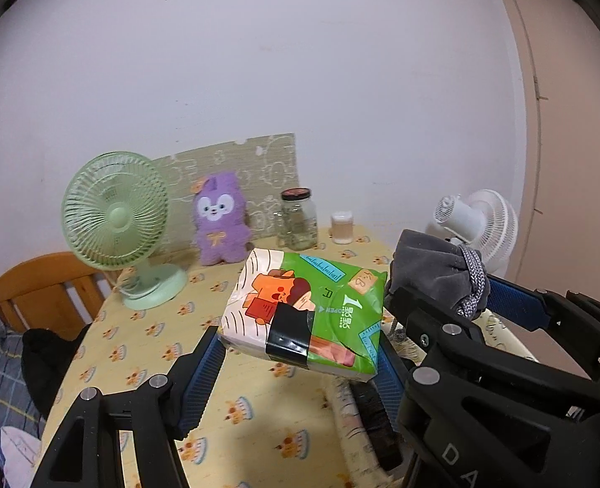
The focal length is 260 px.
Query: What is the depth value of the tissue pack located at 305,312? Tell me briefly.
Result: The camera sees the tissue pack located at 305,312 at a depth of 0.108 metres.
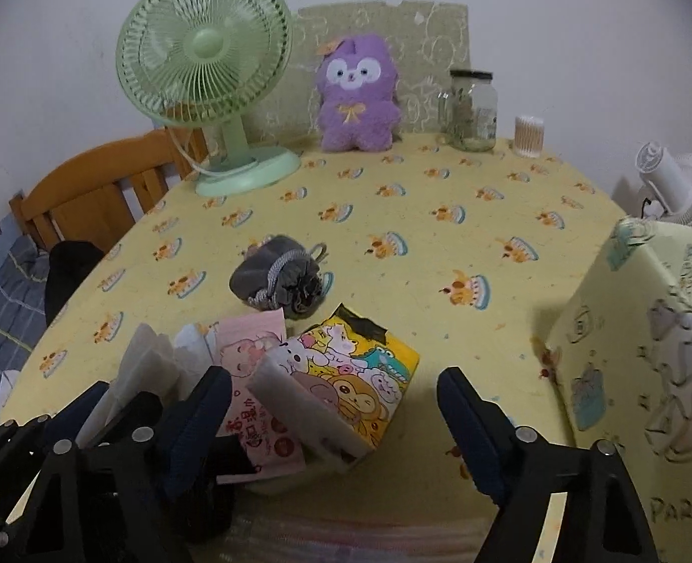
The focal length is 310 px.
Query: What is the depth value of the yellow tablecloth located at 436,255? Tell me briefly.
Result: The camera sees the yellow tablecloth located at 436,255 at a depth of 0.245 metres.
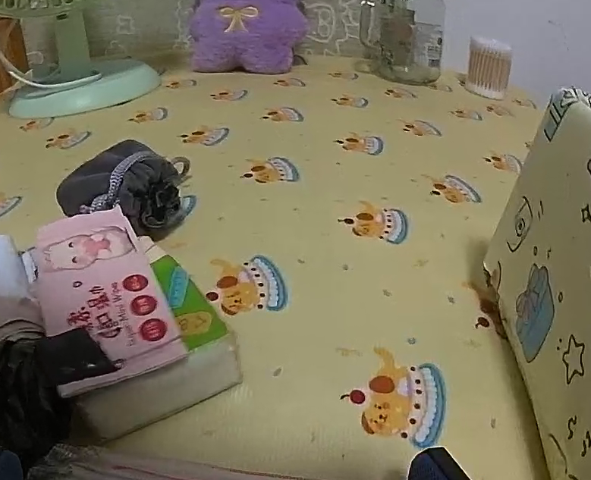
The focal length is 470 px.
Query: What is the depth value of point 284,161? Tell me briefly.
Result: The camera sees point 284,161 at a depth of 0.307 metres.
